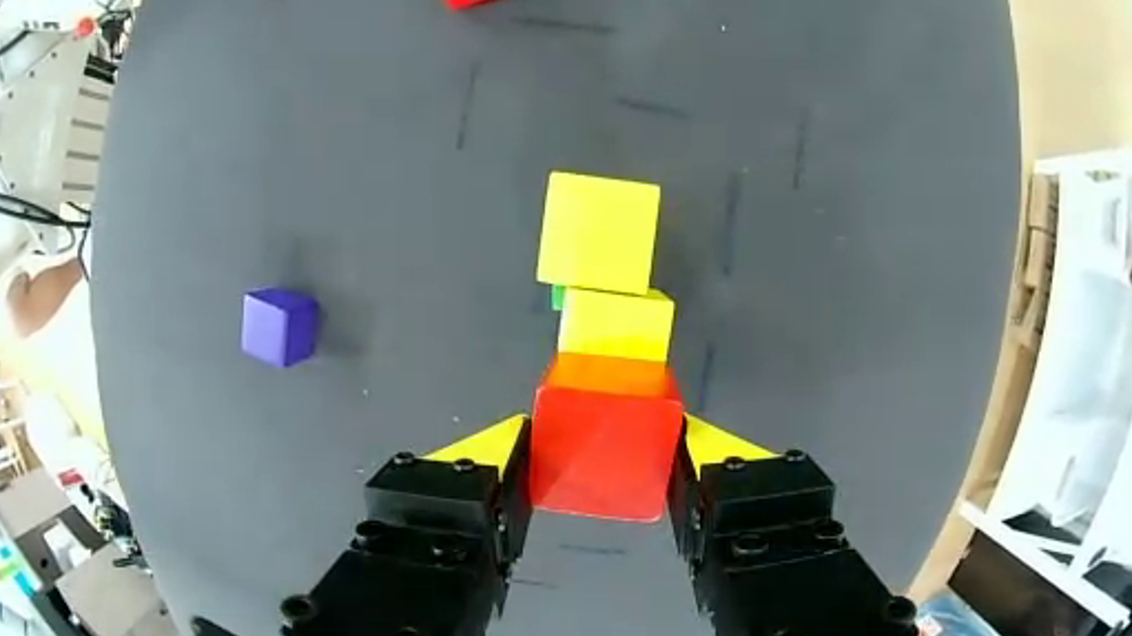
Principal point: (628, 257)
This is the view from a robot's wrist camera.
Q1. Using the camera axes x right, y up, z forward, what are the x, y, z coordinates of the yellow cubes in mm?
A1. (-5, 5, 124)

